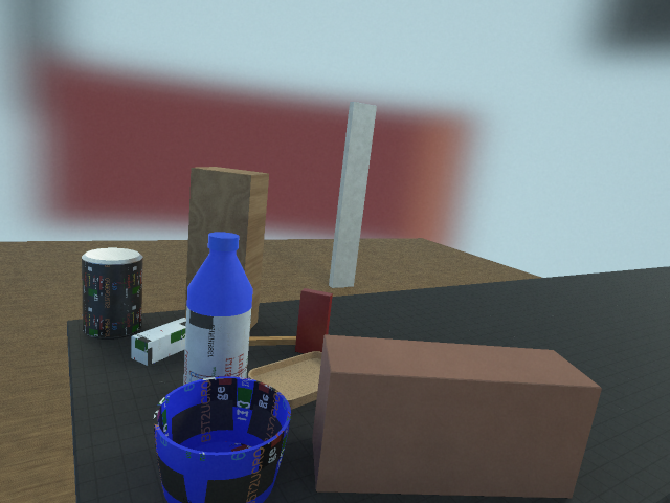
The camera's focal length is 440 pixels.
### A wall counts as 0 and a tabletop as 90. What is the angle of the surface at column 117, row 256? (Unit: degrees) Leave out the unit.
89

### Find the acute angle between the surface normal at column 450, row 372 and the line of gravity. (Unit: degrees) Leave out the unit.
0

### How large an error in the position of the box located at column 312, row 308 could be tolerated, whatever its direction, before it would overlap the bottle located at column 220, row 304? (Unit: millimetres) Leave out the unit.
122

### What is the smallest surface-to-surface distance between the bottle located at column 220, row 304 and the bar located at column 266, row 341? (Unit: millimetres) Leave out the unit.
104

